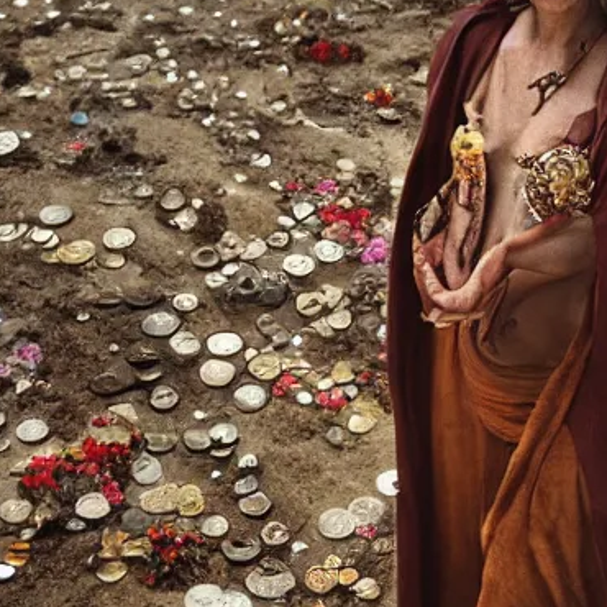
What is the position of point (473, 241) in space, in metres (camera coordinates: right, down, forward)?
(0.43, -0.16, 3.18)

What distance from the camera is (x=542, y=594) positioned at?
338cm

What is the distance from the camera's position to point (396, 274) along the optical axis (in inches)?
137

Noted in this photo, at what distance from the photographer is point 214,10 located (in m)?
9.19

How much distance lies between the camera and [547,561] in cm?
332

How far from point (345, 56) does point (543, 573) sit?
589 cm

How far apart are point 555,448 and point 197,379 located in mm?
3473

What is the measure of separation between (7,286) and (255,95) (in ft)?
7.60

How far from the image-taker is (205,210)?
735cm

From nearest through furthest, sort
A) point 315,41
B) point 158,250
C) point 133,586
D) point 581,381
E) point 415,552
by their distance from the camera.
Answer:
point 581,381 → point 415,552 → point 133,586 → point 158,250 → point 315,41

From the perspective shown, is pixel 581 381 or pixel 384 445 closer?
pixel 581 381

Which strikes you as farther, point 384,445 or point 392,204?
point 392,204

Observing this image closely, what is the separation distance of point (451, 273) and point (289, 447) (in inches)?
119

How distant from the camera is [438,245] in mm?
3262

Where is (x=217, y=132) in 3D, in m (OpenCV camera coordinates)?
(-0.55, -1.09, 8.00)

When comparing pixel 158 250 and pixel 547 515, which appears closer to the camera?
pixel 547 515

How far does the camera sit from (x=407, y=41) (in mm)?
8900

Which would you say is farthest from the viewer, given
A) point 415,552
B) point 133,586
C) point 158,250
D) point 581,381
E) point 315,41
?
point 315,41

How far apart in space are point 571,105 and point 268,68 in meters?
5.77

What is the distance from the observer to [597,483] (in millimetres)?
3110

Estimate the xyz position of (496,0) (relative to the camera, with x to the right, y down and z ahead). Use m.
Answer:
(0.51, -0.79, 3.31)

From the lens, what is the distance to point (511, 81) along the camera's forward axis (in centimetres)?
318

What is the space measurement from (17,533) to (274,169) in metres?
3.03
